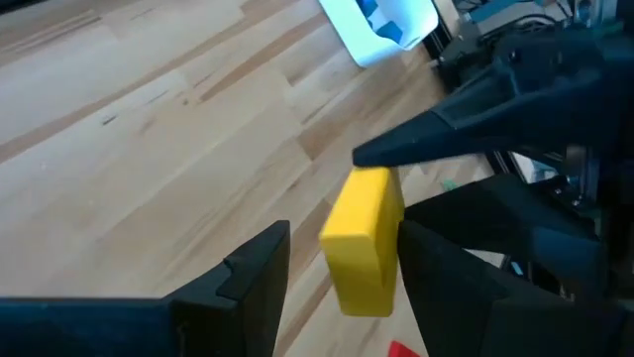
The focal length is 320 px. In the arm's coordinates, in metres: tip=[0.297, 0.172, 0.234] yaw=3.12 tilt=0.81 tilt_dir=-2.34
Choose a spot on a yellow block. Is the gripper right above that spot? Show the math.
Yellow block: pixel (360, 232)
Spot straight below the gripper: (348, 237)
Offset right in the image ~ -0.015 m (measured in the arm's xy plane; from this camera angle, the point appears right of the landing spot)
Offset up in the image ~ 0.000 m
Image right, in the arm's axes = (cos(yaw), sin(yaw)) = (cos(3.12), sin(3.12)) = (-1.000, 0.022)
Image up, in the arm's axes = (-sin(yaw), cos(yaw)) = (-0.022, -1.000)
Move = offset right * image right + offset up * image up = -0.015 * (-1.000, 0.022) + 0.000 * (-0.022, -1.000) = (0.015, 0.000) m
Target = tip + move = (0.297, 0.172) + (0.015, 0.000) = (0.312, 0.172) m
Distance to move = sqrt(0.015**2 + 0.000**2) = 0.015 m
Lined up (within 0.02 m)? 0.015 < 0.02, so yes
